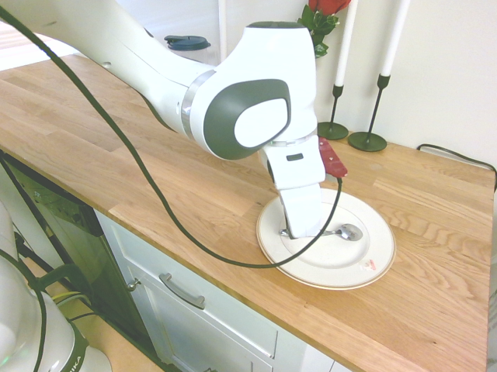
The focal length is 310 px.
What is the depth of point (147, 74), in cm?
34.9
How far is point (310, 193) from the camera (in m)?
0.38
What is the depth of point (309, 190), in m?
0.39
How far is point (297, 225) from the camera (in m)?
0.40
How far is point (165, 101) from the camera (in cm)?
36.6
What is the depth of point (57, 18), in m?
0.21
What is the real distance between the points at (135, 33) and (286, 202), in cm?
25.4
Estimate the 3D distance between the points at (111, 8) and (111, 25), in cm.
1.5
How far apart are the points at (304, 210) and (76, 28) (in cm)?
30.2
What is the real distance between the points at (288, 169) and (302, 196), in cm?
3.9
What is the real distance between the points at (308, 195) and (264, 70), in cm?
15.9
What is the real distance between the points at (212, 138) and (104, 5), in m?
0.15
